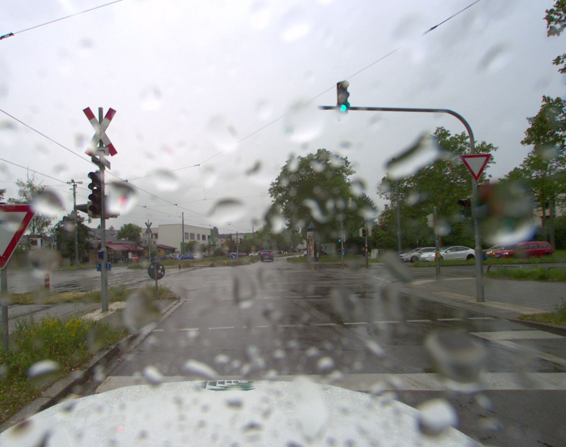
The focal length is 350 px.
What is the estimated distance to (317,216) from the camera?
5499 cm

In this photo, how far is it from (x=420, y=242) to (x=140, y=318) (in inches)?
2352

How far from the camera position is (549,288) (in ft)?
39.6

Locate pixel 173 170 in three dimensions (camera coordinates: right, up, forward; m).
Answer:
(-3.02, 1.44, 9.21)

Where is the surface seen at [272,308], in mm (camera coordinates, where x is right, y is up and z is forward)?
(-331, -2170, 8975)

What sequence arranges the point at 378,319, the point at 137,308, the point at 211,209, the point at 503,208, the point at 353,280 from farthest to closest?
1. the point at 503,208
2. the point at 211,209
3. the point at 353,280
4. the point at 137,308
5. the point at 378,319

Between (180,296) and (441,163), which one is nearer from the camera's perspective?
(180,296)

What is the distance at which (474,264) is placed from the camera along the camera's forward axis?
87.1 ft

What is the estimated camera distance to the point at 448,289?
42.2ft

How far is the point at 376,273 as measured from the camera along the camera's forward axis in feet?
66.0

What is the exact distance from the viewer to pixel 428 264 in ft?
85.3

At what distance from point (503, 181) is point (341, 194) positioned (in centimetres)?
1849

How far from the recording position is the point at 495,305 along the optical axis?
31.5 feet

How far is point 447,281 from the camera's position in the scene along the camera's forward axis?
605 inches

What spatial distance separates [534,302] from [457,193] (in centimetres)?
3313

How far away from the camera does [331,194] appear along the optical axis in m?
49.9

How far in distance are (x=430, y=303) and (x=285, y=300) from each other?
3.92 meters

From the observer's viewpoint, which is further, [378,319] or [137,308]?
[137,308]

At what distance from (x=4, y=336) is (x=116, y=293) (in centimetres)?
575

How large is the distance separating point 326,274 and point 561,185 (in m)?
38.7

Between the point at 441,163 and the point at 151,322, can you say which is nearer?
the point at 151,322

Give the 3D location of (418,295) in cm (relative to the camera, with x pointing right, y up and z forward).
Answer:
(408, -225, 1165)

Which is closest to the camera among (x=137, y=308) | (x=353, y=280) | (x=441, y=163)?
(x=137, y=308)
